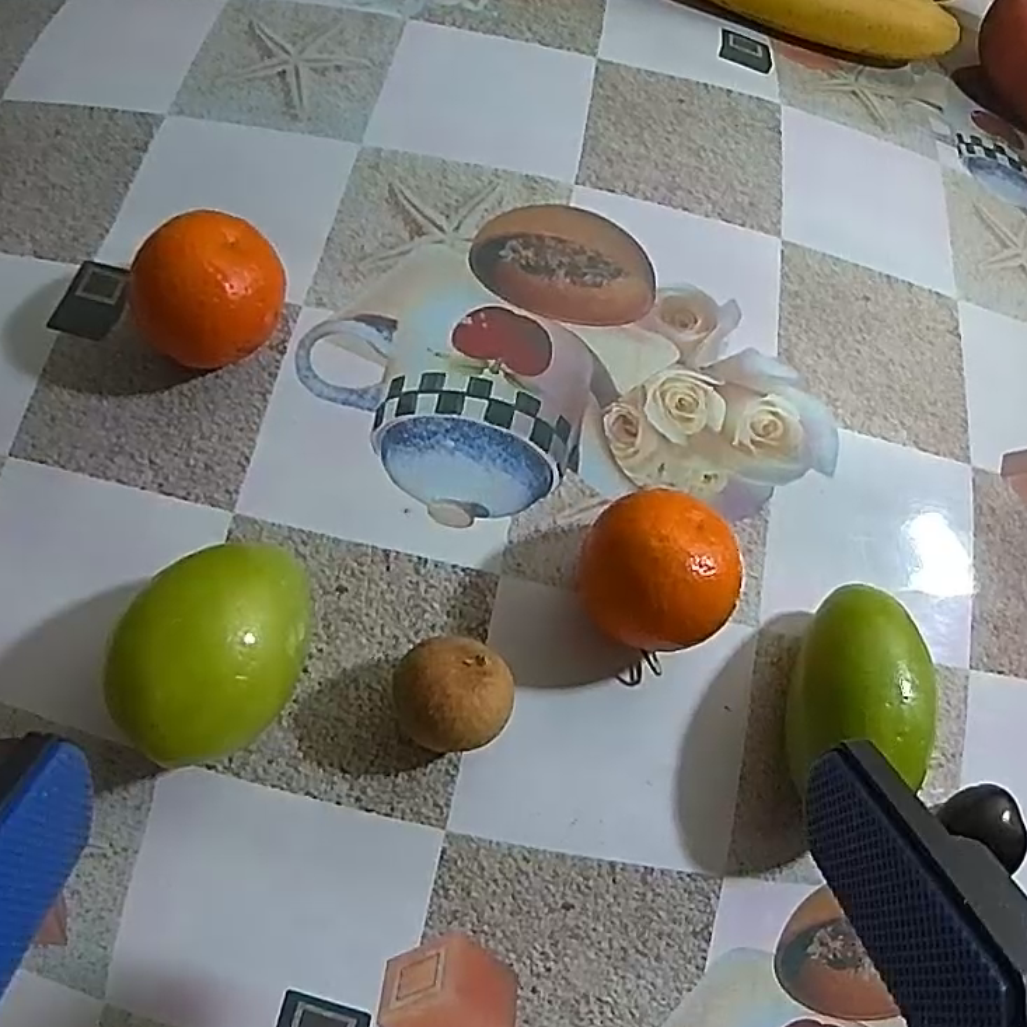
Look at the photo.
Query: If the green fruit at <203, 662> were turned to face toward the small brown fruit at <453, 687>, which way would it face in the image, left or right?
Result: Right.
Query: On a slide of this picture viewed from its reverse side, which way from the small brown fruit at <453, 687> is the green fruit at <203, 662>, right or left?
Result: Right.
